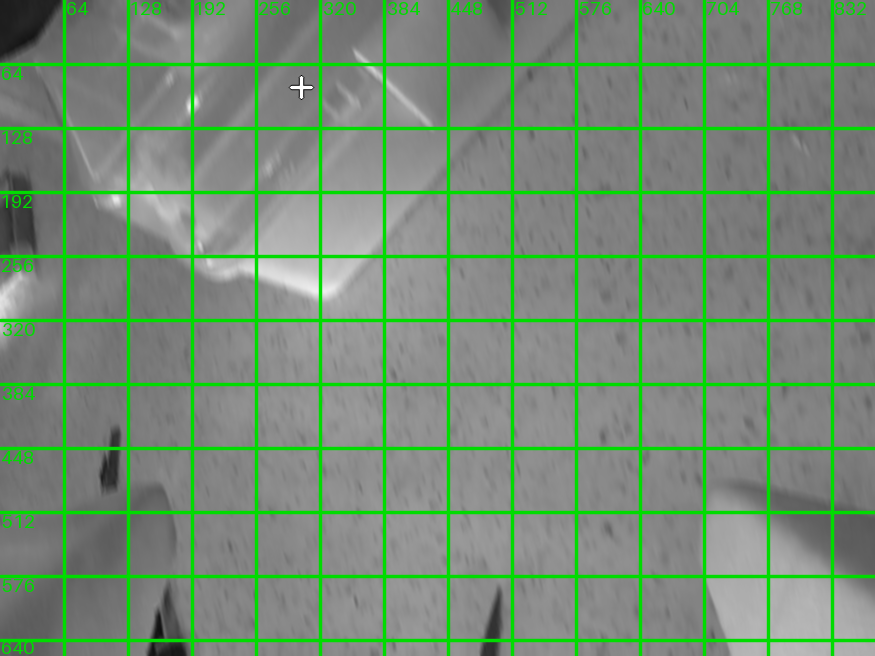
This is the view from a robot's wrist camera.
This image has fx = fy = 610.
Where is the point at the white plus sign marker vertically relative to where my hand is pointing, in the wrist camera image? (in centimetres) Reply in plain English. The up/down offset of the point at the white plus sign marker from the tool axis, in the end effector's frame, is 4.2 centimetres up.
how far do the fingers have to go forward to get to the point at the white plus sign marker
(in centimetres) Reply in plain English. Along the gripper's pointing direction, the point at the white plus sign marker lies ahead of the fingertips by 16.4 centimetres.
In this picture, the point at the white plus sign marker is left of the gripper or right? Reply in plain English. To reach the point at the white plus sign marker, the hand has to go left.
